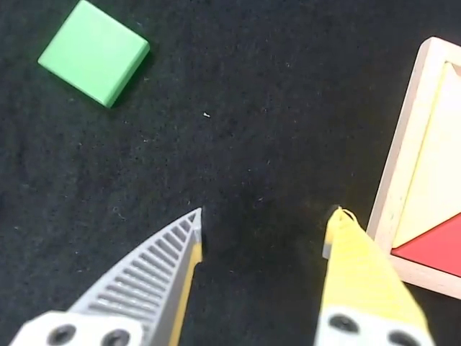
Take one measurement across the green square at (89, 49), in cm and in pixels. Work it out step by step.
Actual size ≈ 3.7 cm
Edges: (59, 30), (131, 77)
Apparent size = √((131 - 59)² + (77 - 30)²) = 86 px
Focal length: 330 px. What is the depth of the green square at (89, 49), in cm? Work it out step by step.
Depth = focal length × actual size / apparent size = 330 × 3.7 / 86 = 14.2 cm
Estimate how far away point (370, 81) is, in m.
0.169
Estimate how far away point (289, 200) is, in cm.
16.1
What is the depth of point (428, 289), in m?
0.164
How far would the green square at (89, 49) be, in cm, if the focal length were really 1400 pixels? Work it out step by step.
Depth = focal length × actual size / apparent size = 1400 × 3.7 / 86 = 60.2 cm
